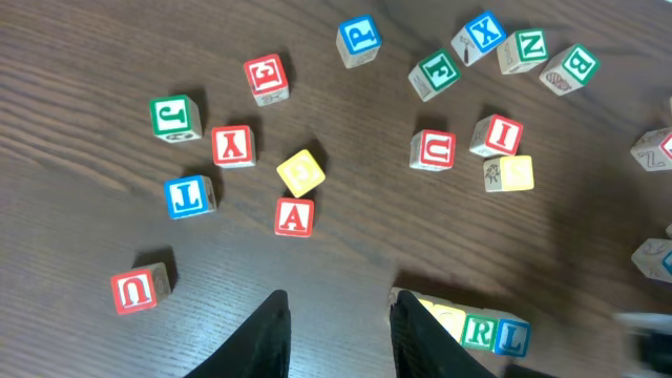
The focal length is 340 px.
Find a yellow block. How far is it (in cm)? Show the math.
Position in the image: (299, 171)
Endpoints: (285, 184), (316, 162)
Span in pixels = sqrt((316 - 285)^2 + (184 - 162)^2) = 38 px
True span ≈ 3.1 cm
Depth = focal length * true span / span in pixels = 340 * 3.1 / 38 = 27.7 cm
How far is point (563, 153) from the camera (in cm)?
33.9
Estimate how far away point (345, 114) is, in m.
0.319
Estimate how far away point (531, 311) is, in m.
0.328
